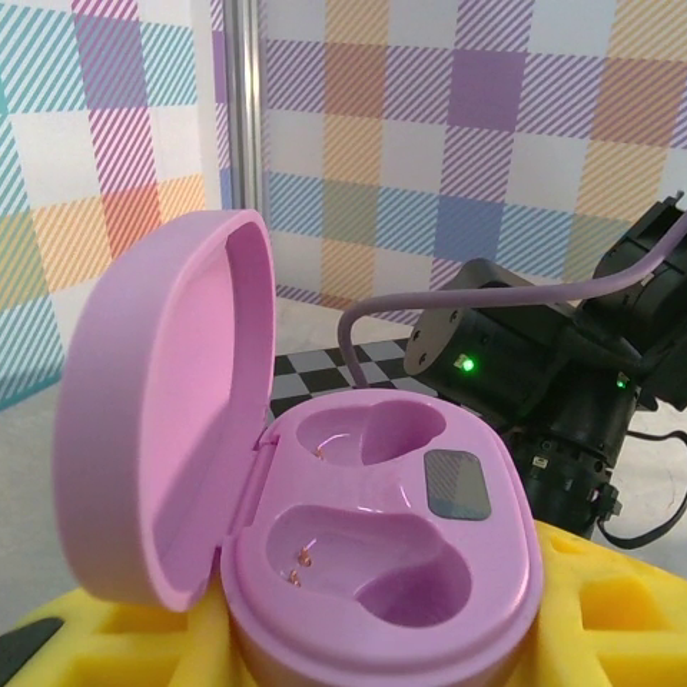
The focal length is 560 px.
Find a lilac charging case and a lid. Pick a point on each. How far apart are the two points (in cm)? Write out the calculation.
Lilac charging case: at (369, 566), depth ≈ 7.0 cm
Lid: at (140, 501), depth ≈ 4.7 cm
Difference across the image ≈ 2.4 cm
Depth difference = 7.0 - 4.7 = 2.3 cm
Distance = √(difference across the image² + depth difference²) = √(2.4² + 2.3²) = 3.3 cm
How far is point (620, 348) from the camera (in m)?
0.28
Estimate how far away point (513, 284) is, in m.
0.27
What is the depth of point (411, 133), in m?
0.74
